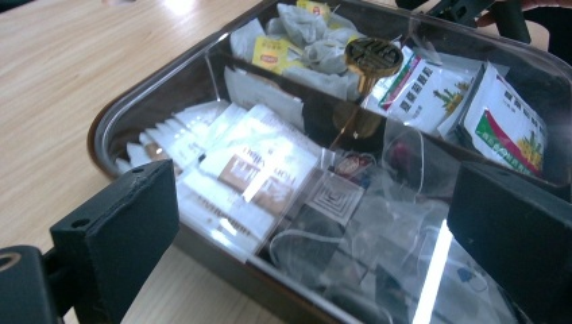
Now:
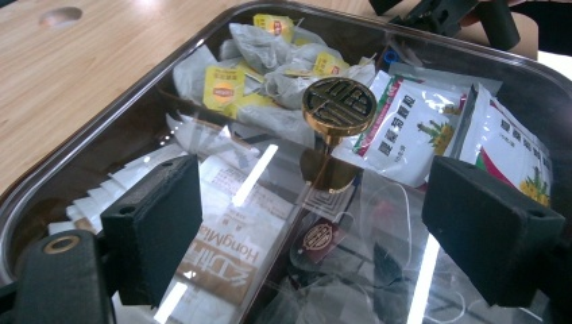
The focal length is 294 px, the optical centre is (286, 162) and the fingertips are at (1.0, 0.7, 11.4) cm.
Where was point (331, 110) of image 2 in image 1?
[368, 58]
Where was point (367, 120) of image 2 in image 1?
[395, 67]
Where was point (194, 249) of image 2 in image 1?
[245, 168]
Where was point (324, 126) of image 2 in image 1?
[361, 67]
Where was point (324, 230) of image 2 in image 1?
[352, 160]
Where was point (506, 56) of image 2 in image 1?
[514, 43]
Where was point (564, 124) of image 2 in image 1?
[560, 105]
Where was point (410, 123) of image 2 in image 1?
[427, 90]
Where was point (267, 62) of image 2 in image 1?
[307, 37]
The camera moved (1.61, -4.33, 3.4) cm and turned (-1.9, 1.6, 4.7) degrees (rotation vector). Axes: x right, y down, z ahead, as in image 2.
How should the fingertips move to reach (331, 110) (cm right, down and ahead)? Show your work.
Match in image 1: (368, 58)
Lens distortion: small
With the camera's turn undone = (368, 58) rotated by (1.9, -1.6, -4.7) degrees = (351, 42)
Shift in y = 42 - 110 = -68 px
Pixels from centre = 42 - 162 = -120 px
Depth = (focal length × move down - pixels from centre × move ahead) / shift = (294 × (-4.33) - (-120) × 3.4) / (-68) = (-1273.02 - (-408)) / (-68) = -865.02 / (-68) = 12.7 cm
Right of the camera = (x - centre x) × depth / focal length = (331 - 286) × 12.7 / 294 = 1.9 cm
Down from the camera = (y - centre y) × depth / focal length = (110 - 162) × 12.7 / 294 = -2.2 cm
Offset = (right, down, depth) - fingertips = (1.9, -2.2, 12.7) - (1.0, 0.7, 11.4) = (0.9, -2.9, 1.3) cm
Would closing now pinch that exact spot? no
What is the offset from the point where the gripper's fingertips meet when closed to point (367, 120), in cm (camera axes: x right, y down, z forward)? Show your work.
Match in image 1: (395, 67)
Lens distortion: small
With the camera's turn undone = (395, 67) rotated by (1.9, -1.6, -4.7) degrees = (378, 49)
Shift in y = 49 - 120 = -71 px
Pixels from centre = 49 - 162 = -113 px
Depth = (focal length × move down - pixels from centre × move ahead) / shift = (294 × (-4.33) - (-113) × 3.4) / (-71) = (-1273.02 - (-384.2)) / (-71) = -888.82 / (-71) = 12.5 cm
Right of the camera = (x - centre x) × depth / focal length = (367 - 286) × 12.5 / 294 = 3.4 cm
Down from the camera = (y - centre y) × depth / focal length = (120 - 162) × 12.5 / 294 = -1.8 cm
Offset = (right, down, depth) - fingertips = (3.4, -1.8, 12.5) - (1.0, 0.7, 11.4) = (2.4, -2.5, 1.1) cm
Would closing now pinch that exact spot? no
